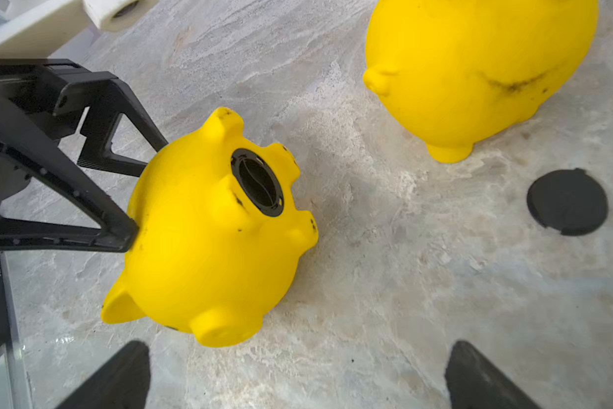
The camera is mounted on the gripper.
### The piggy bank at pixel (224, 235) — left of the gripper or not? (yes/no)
yes

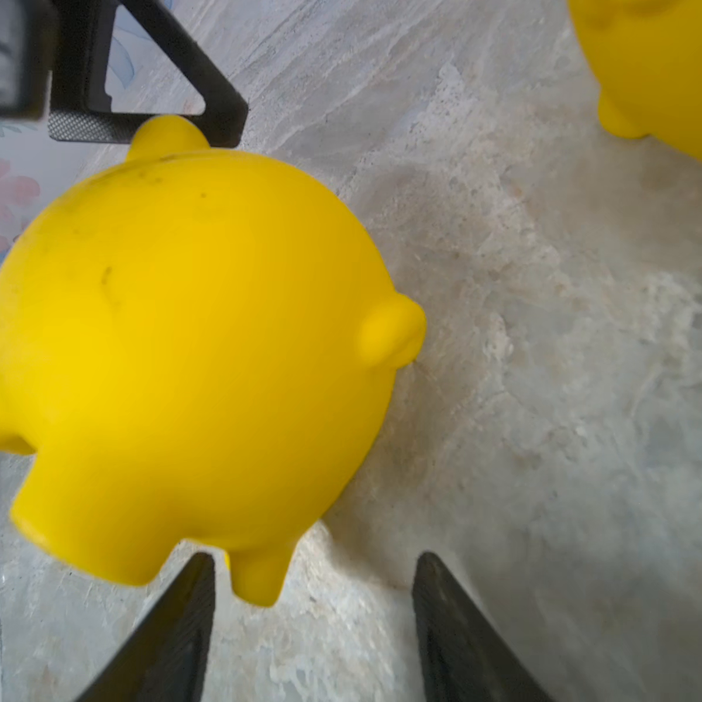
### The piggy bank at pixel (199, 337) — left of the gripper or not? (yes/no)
yes

